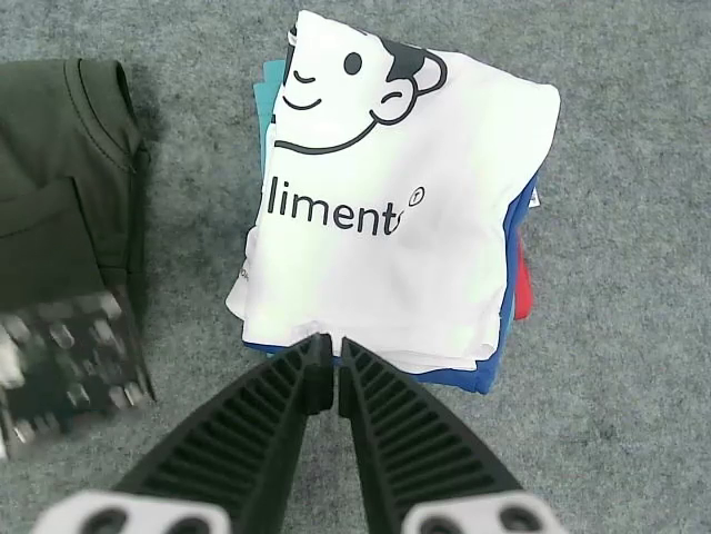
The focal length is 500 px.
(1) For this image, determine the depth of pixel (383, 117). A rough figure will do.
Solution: roughly 26 centimeters
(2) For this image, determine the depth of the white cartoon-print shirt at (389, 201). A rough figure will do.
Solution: roughly 26 centimeters
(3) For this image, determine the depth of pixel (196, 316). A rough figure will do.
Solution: roughly 29 centimeters
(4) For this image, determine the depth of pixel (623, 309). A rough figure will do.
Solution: roughly 36 centimeters
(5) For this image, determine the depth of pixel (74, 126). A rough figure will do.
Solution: roughly 27 centimeters
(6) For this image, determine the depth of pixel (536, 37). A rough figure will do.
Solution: roughly 37 centimeters
